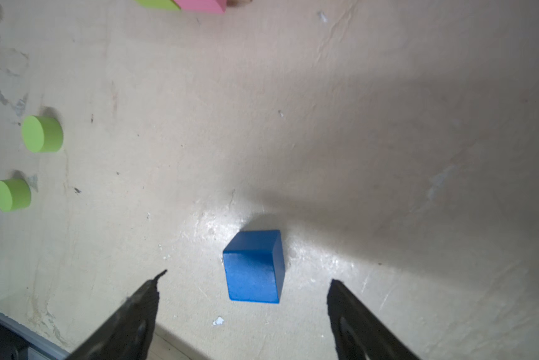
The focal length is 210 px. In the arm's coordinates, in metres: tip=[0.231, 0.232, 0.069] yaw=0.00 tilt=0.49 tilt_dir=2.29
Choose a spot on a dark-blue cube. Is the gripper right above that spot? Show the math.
Dark-blue cube: pixel (253, 266)
Going straight down, the gripper lands at: (256, 266)
Error right in the image ≈ -0.002 m
Error up in the image ≈ -0.001 m
Image right, in the arm's axes = (cos(yaw), sin(yaw)) = (cos(0.00), sin(0.00)) = (1.000, 0.000)
Image up, in the arm's axes = (-sin(yaw), cos(yaw)) = (0.000, 1.000)
Move = error right * image right + error up * image up = -0.002 * (1.000, 0.000) + (-0.001) * (0.000, 1.000) = (-0.002, -0.001) m
Target = tip + move = (0.231, 0.232) + (-0.002, -0.001) = (0.229, 0.231) m
Distance to move = sqrt((-0.002)^2 + (-0.001)^2) = 0.002 m
Lined up (within 0.02 m)? 0.002 < 0.02, so yes
